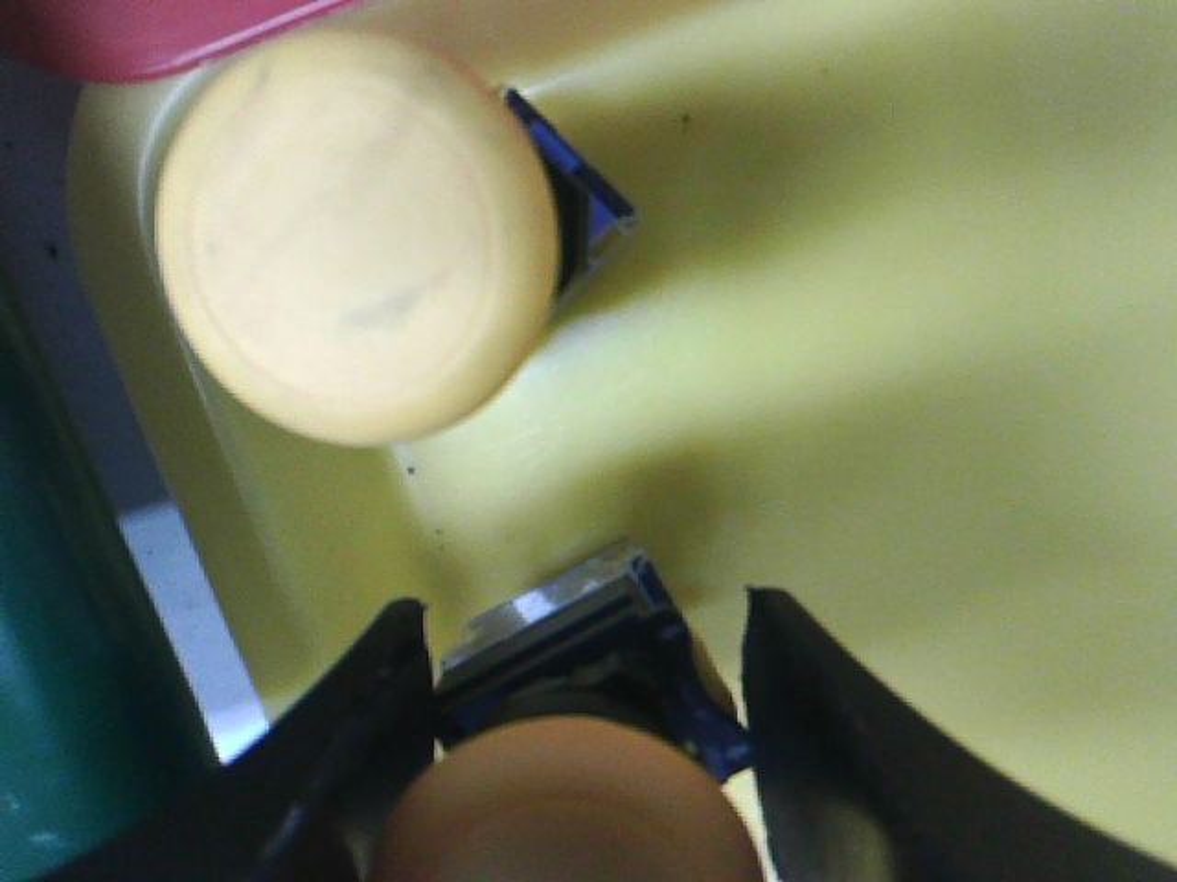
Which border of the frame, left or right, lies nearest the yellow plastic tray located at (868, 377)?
Right.
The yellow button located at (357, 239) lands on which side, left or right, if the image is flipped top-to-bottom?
Left.
